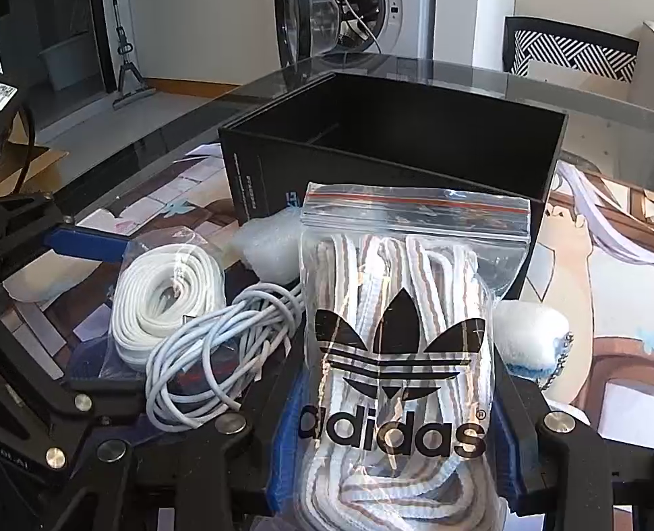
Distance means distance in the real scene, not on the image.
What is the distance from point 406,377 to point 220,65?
196.3cm

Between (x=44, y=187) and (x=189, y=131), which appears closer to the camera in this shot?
(x=189, y=131)

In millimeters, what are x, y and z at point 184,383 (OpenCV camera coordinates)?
(-62, 50, 165)

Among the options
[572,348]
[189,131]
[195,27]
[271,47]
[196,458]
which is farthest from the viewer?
[195,27]

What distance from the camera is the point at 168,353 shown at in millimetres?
145

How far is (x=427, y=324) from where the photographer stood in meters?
0.101

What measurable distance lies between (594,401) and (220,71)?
6.487ft

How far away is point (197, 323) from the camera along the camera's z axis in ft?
0.506

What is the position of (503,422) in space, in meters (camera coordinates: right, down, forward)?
(0.036, 0.034, 0.077)

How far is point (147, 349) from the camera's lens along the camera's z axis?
17.6cm

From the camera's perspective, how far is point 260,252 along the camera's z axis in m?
0.202

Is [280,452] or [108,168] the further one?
[108,168]

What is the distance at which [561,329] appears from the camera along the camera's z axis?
138mm

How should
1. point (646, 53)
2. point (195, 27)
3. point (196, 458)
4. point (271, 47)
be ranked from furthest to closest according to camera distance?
point (195, 27) → point (271, 47) → point (646, 53) → point (196, 458)

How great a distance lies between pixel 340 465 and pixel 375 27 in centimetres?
128.7

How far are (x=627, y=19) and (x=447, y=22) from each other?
76.3 cm

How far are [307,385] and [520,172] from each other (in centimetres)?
21.9

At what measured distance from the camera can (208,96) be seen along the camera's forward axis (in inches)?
74.77

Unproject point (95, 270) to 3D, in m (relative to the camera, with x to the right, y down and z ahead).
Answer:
(-0.162, 0.005, 0.256)

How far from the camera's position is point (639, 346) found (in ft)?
0.543

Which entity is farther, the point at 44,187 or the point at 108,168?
the point at 44,187

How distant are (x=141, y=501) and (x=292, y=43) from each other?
136.9 cm

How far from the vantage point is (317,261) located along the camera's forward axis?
0.421 feet
